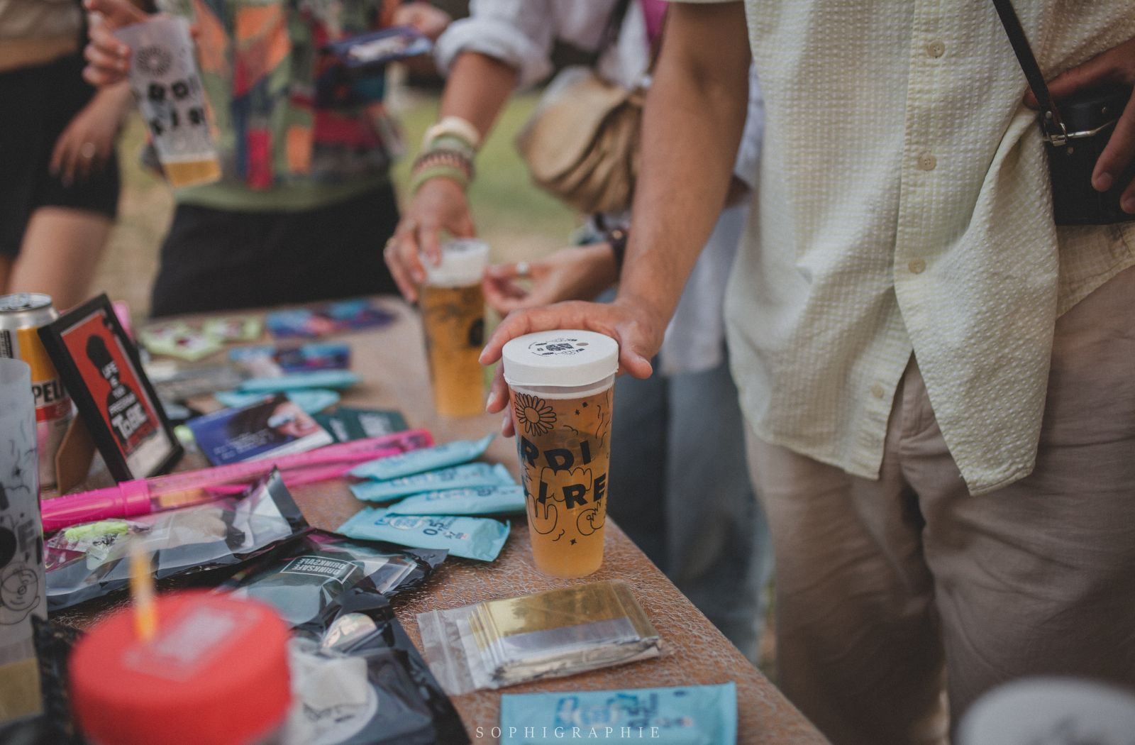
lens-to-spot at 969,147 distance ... 92.5cm
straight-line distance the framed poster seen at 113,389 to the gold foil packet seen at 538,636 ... 46.4cm
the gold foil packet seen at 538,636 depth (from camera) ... 78.9cm
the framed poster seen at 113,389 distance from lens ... 101.9cm
